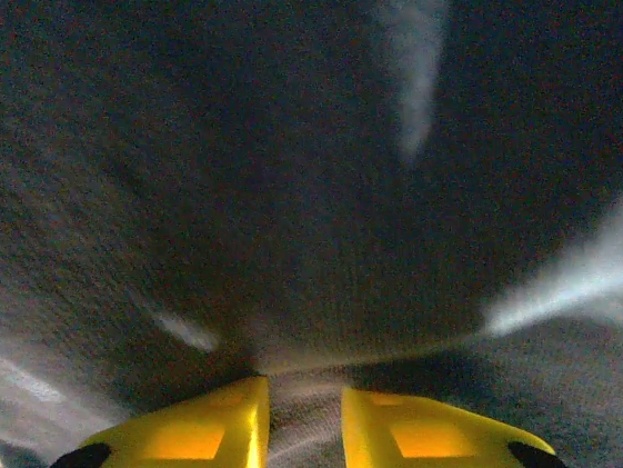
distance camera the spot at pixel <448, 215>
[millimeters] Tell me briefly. Approximately 62 millimetres.
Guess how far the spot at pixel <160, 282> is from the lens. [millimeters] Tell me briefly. It's 74 millimetres away.
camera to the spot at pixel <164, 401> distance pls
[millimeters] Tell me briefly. Maybe 95 millimetres.
